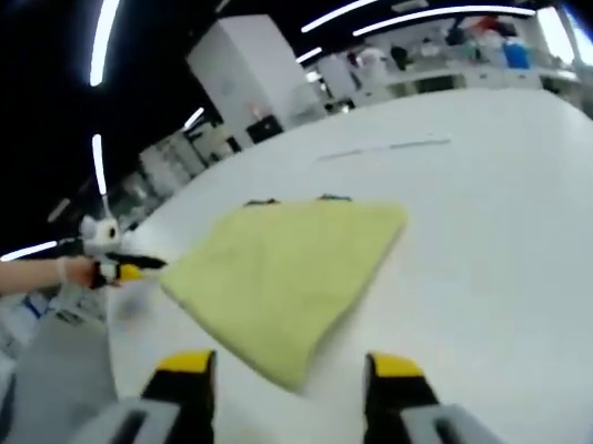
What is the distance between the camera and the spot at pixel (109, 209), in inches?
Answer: It's about 163in away.
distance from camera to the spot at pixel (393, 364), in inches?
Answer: 3in.
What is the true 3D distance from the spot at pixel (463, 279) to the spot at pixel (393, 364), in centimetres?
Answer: Straight line: 9cm.
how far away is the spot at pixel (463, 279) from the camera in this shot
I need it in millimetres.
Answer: 130mm, roughly.
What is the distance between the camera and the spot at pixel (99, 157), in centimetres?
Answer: Depth: 361cm.
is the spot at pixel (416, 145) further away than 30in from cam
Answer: Nope.
